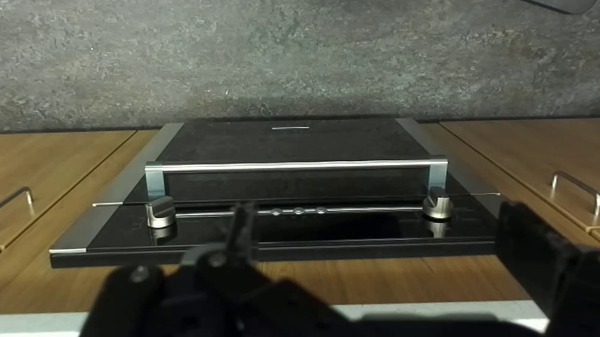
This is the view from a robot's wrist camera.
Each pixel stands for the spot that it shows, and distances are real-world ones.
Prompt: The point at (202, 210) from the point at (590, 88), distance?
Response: about 1.078 m

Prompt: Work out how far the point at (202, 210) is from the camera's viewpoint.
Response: about 0.622 m

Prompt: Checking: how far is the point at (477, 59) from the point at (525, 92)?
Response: about 0.164 m

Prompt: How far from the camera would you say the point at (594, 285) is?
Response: about 0.099 m

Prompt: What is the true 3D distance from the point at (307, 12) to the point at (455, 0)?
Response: about 0.356 m

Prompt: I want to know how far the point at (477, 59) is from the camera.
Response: about 1.124 m

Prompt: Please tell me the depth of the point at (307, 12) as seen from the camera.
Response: about 1.060 m

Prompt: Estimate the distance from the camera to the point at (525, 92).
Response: about 1.163 m

